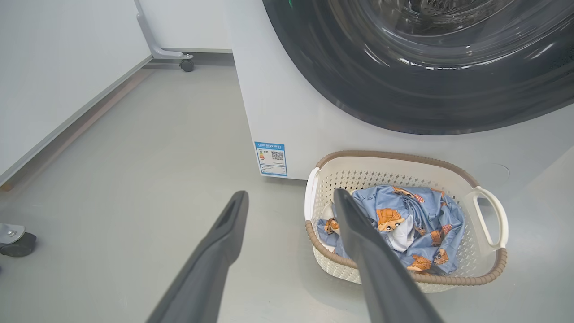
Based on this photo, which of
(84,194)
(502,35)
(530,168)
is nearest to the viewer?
(502,35)

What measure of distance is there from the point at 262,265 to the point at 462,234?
34.3cm

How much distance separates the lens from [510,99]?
254 millimetres

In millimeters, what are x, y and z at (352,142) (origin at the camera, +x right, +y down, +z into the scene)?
(120, -23, 399)

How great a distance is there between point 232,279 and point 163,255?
15.6 cm

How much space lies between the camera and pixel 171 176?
579 mm

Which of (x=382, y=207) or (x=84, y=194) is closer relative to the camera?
(x=382, y=207)

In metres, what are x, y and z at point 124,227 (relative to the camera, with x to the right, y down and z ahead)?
(-0.364, 0.163, 0.487)

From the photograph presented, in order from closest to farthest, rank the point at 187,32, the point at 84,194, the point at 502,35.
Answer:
the point at 502,35 < the point at 84,194 < the point at 187,32

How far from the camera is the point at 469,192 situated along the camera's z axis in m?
0.348

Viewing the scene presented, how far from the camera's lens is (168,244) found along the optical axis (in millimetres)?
458

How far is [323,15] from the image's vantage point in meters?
0.237

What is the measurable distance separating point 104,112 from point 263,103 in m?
0.780

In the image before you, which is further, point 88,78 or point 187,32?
point 187,32

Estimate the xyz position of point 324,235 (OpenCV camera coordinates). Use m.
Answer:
(0.075, 0.158, 0.432)

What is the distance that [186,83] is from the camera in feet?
2.947

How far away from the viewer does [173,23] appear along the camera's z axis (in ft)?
2.651

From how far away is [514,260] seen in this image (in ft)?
1.257

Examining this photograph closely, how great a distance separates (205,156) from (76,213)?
1.083 feet

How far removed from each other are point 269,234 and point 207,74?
0.752m

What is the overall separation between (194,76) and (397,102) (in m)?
0.880

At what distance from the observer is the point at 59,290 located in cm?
39.9

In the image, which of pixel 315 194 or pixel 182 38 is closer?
pixel 315 194
